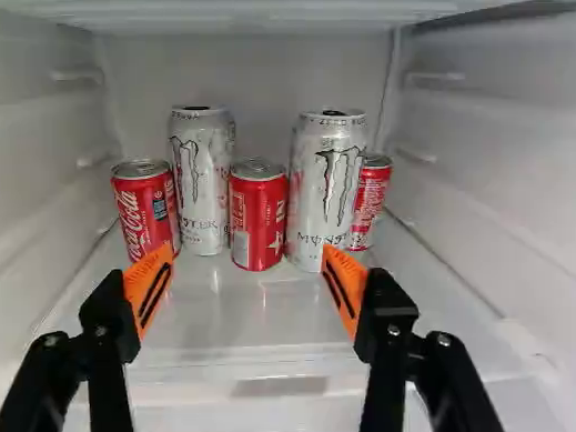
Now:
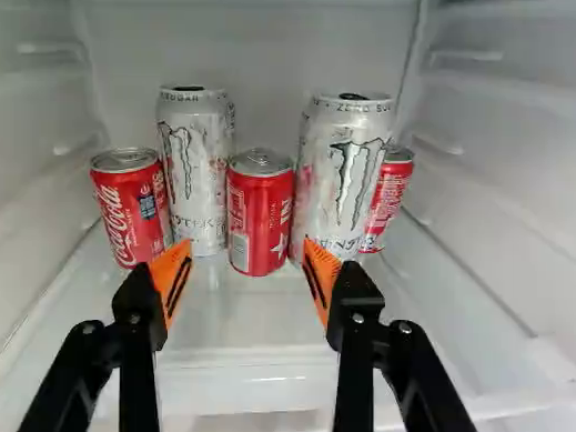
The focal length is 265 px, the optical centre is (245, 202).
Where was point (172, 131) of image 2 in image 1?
[182, 144]
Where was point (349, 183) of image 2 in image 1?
[333, 185]
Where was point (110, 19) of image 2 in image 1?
[126, 50]
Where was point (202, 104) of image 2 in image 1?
[207, 121]
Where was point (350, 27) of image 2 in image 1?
[334, 53]
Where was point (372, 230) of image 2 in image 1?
[359, 229]
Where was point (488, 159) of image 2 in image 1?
[456, 164]
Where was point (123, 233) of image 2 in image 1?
[138, 233]
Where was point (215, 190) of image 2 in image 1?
[219, 195]
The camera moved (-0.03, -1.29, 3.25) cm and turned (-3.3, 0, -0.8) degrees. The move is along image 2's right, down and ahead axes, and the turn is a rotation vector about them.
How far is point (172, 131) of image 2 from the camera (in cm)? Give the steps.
In image 1: (182, 144)
Lens distortion: small
Corrected for the turn = (182, 144) rotated by (3.3, 0, 0.8) degrees = (182, 127)
Parallax in x = 182 − 172 = 10 px
Pixels from centre = 182 − 245 = -63 px
Depth = (focal length × move right − pixels from centre × move ahead) / parallax = (265 × (-0.03) − (-63) × 3.25) / 10 = (-7.95 − (-204.75)) / 10 = 196.8 / 10 = 19.7 cm
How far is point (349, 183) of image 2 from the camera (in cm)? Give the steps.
In image 1: (333, 185)
Lens distortion: small
Corrected for the turn = (333, 185) rotated by (3.3, 0, 0.8) degrees = (334, 171)
Parallax in x = 334 − 349 = -15 px
Pixels from centre = 334 − 245 = 89 px
Depth = (focal length × move right − pixels from centre × move ahead) / parallax = (265 × (-0.03) − 89 × 3.25) / (-15) = (-7.95 − 289.25) / (-15) = -297.2 / (-15) = 19.8 cm
